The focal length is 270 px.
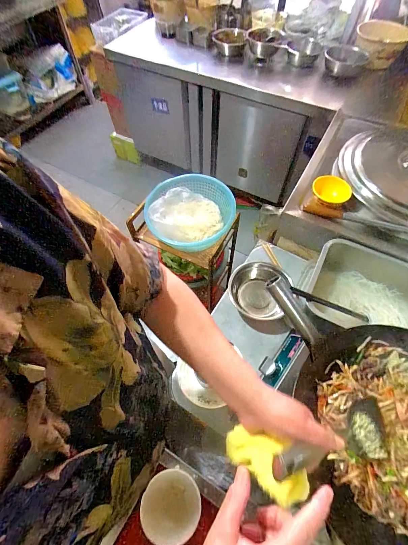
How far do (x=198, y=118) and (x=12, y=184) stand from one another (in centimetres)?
182.5

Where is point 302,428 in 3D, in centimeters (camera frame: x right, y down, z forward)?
(12.1, 19.2, 32.6)

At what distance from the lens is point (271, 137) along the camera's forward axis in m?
1.43

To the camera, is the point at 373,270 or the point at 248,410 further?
the point at 373,270

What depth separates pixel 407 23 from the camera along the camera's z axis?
1.16 metres

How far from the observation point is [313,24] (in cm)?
128.1

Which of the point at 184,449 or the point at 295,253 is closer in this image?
the point at 184,449

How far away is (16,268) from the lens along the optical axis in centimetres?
18.4

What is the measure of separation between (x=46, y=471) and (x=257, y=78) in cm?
181.1

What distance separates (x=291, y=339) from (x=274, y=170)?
3.904 ft

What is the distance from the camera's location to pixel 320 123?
4.088 feet

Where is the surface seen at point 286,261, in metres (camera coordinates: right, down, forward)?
(0.290, -0.040, 0.935)

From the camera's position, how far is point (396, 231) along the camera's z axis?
0.76m

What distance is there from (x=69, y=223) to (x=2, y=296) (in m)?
0.08

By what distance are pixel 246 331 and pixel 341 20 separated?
1688 millimetres

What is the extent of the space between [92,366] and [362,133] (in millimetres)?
1111

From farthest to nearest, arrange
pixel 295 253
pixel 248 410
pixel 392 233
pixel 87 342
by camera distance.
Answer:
pixel 295 253 → pixel 392 233 → pixel 248 410 → pixel 87 342

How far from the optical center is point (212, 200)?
1.03 m

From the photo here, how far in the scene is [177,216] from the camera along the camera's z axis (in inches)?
37.66

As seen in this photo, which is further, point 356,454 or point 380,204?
point 380,204

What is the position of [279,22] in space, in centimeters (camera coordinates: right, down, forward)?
(37.0, -123.2, 130.8)

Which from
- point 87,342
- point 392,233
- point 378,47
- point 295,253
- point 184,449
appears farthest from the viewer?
point 378,47

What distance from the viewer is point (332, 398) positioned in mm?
528
